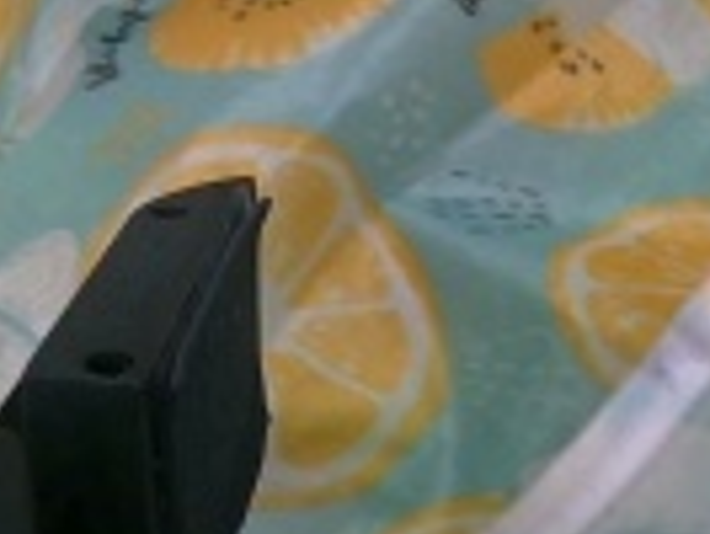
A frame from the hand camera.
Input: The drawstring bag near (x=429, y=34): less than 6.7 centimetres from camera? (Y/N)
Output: N
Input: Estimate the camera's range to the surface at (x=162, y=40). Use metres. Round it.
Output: Looks like 0.18 metres.
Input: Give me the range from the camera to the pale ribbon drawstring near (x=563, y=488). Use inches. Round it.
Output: The depth is 5 inches.
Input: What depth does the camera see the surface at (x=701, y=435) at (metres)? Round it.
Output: The camera is 0.13 metres from the surface at (x=701, y=435).
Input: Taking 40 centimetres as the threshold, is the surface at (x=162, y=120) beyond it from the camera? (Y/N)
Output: N
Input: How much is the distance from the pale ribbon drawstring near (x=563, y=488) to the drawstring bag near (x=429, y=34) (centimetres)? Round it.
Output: 7 centimetres or so.
